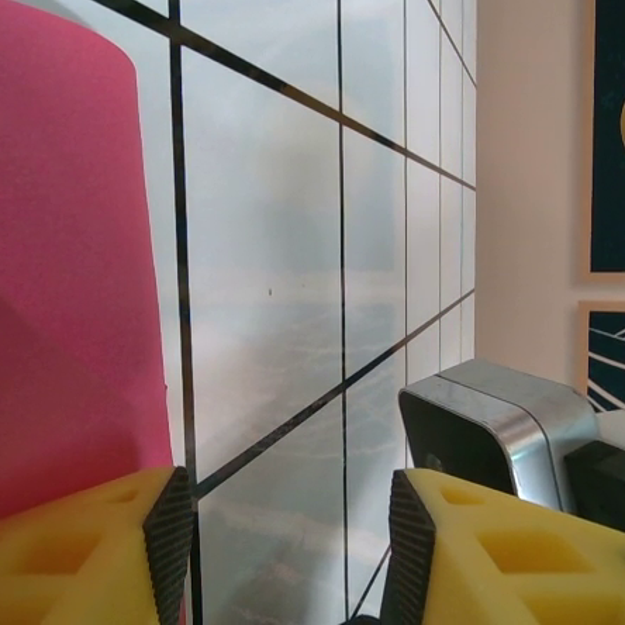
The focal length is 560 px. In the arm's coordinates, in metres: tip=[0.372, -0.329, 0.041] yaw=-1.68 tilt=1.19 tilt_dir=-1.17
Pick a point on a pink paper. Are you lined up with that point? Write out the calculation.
Pink paper: at (0, 389)
Spot straight below the gripper: (142, 469)
Error right in the picture ≈ -0.031 m
Error up in the picture ≈ 0.021 m
Picture right, in the arm's axes = (cos(yaw), sin(yaw)) = (cos(-1.68), sin(-1.68)) = (-0.109, -0.994)
Picture up, in the arm's axes = (-sin(yaw), cos(yaw)) = (0.994, -0.109)
Move = error right × picture right + error up × picture up = -0.031 × (-0.109, -0.994) + 0.021 × (0.994, -0.109) = (0.024, 0.029) m
Goal = tip + move = (0.372, -0.329) + (0.024, 0.029) = (0.396, -0.300) m
Distance to move = √(0.024² + 0.029²) = 0.038 m
Lined up (within 0.02 m)? 0.038 ≥ 0.02, so no
